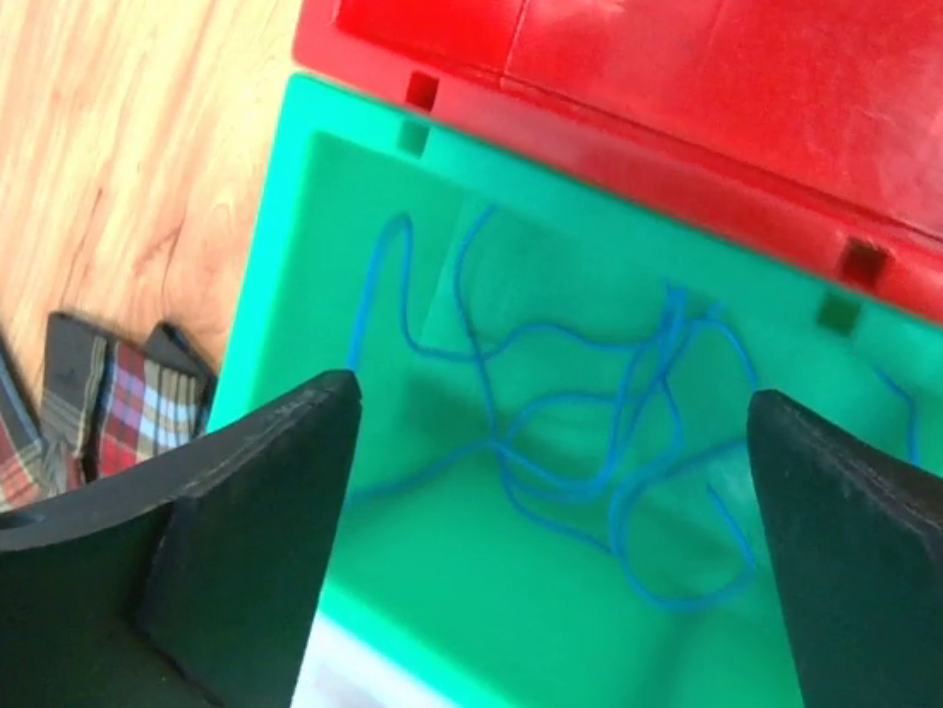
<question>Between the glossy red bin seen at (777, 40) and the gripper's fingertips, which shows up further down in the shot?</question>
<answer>the gripper's fingertips</answer>
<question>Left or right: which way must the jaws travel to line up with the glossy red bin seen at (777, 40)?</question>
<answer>right</answer>
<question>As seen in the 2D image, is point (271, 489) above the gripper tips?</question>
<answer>no</answer>
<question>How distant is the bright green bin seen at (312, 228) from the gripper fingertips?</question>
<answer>7.0 cm</answer>
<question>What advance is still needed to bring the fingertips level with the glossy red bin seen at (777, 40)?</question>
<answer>9.5 cm</answer>
